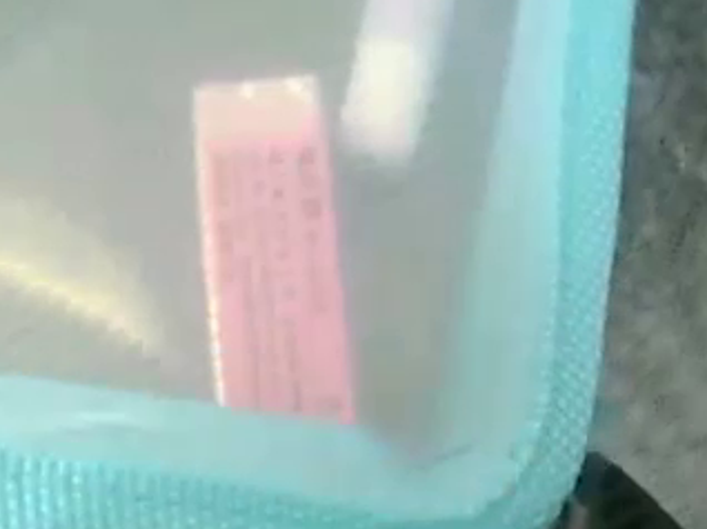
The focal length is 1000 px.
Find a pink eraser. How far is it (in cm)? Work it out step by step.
Position in the image: (276, 241)
Edges: (203, 260), (336, 246)
Span in pixels = √((336 − 203)² + (260 − 246)²) = 134 px
Physical span ≈ 2.3 cm
Distance = focal length × physical span / span in pixels = 1000 × 2.3 / 134 = 17.2 cm
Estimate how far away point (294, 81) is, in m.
0.180
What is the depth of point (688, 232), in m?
0.206
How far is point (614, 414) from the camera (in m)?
0.218
